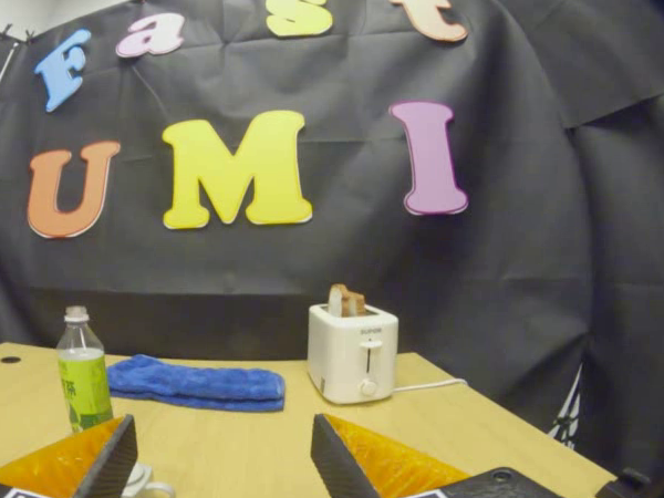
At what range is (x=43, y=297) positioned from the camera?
2.377ft

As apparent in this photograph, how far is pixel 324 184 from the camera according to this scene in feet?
2.578

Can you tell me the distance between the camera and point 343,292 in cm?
65.3

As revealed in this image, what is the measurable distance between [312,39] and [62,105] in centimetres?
81.9

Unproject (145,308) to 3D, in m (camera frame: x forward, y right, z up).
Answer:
(0.748, -0.440, -0.163)

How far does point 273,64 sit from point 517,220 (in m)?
0.749

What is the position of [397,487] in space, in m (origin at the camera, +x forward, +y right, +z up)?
(0.083, 0.027, -0.079)

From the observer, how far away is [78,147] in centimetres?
78.4

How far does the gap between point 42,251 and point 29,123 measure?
54.6 centimetres

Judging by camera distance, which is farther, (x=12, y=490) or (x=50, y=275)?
(x=50, y=275)

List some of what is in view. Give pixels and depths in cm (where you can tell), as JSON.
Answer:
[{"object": "water bottle", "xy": [82, 385]}, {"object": "teapot", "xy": [145, 496], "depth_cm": 20.9}]

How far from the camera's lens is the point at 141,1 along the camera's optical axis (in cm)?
85.8

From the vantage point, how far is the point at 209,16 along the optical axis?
0.845 m

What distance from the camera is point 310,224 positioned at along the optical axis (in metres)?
0.782

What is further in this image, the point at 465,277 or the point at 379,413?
the point at 465,277

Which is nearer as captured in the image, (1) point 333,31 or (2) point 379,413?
(2) point 379,413

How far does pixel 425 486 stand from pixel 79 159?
1076 millimetres

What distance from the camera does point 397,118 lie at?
2.533 feet
